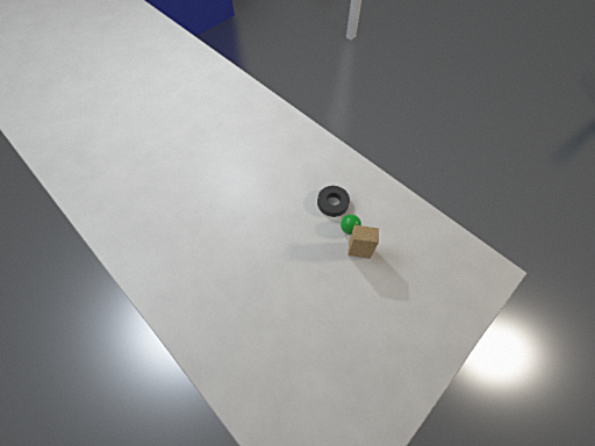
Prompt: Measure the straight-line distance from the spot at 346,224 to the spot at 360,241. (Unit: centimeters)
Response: 7cm

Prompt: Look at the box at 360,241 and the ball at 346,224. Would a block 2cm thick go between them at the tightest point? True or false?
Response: False

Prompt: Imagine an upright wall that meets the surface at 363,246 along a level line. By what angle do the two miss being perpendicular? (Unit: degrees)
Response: 89 degrees

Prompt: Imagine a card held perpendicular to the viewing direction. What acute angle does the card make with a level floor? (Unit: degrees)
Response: 28 degrees

